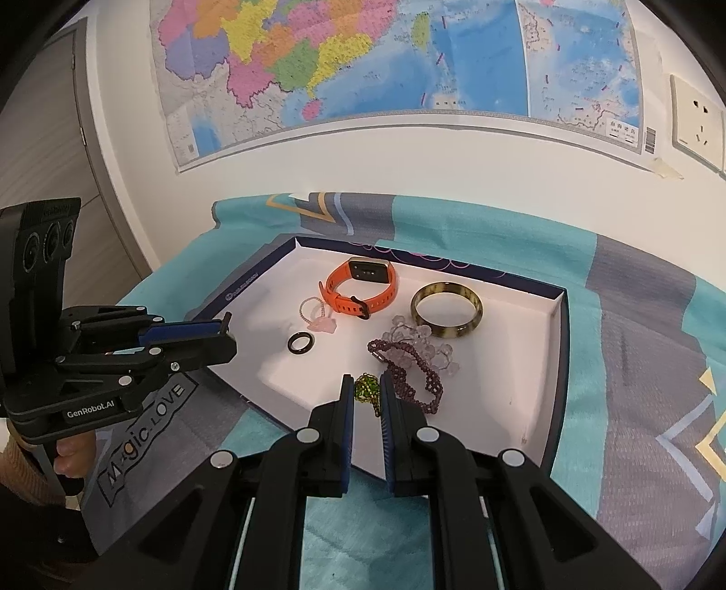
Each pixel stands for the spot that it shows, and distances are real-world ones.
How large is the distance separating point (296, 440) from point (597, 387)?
0.686 feet

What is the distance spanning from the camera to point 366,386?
0.128m

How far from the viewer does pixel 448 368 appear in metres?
0.190

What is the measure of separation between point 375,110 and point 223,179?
388 mm

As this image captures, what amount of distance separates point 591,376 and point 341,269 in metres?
0.246

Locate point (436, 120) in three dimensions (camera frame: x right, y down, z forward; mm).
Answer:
(81, -218, 251)

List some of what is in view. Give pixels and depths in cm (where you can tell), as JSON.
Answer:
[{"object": "bedspread", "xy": [635, 363]}, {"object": "orange watch", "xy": [360, 288], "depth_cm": 27.3}, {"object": "wall map", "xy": [363, 59]}, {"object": "tray", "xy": [556, 363], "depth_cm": 16.3}]

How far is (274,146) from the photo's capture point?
1.248ft

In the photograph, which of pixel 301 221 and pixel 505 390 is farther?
pixel 301 221

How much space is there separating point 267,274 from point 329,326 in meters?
0.118

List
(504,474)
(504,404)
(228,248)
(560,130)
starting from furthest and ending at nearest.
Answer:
(228,248) > (560,130) > (504,404) > (504,474)

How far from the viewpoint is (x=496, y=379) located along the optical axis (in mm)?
178

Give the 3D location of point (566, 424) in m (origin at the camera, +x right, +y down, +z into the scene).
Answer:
(0.136, 0.074, 0.140)

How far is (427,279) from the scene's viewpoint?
25.8 centimetres

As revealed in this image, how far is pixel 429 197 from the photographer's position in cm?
32.2

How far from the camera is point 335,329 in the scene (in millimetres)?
237

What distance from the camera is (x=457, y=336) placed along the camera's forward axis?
0.211 meters

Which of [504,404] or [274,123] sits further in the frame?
[274,123]
